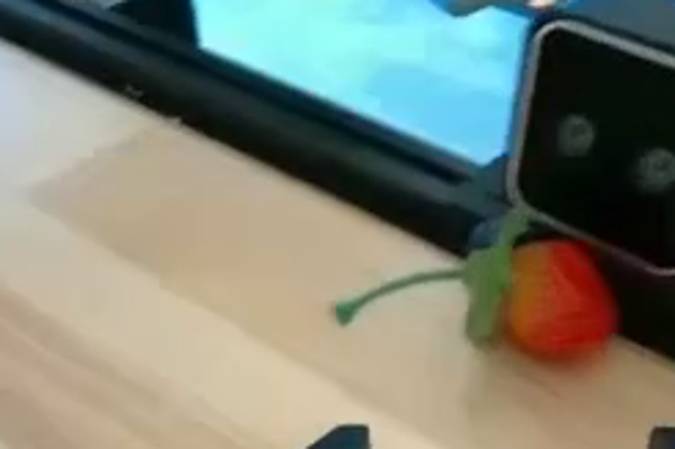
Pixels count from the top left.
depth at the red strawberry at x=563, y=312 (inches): 7
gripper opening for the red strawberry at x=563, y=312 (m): 0.02
